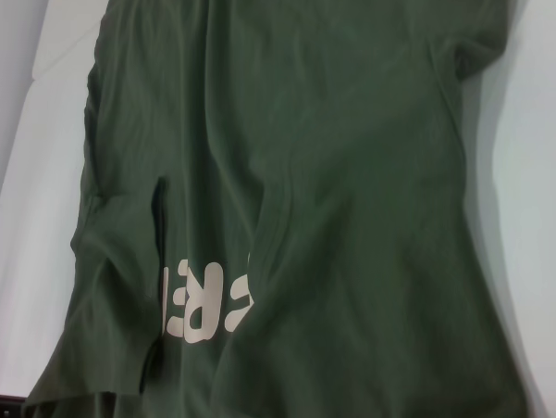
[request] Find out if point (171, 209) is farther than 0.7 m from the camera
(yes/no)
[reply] No
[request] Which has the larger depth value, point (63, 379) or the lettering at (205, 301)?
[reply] I think point (63, 379).
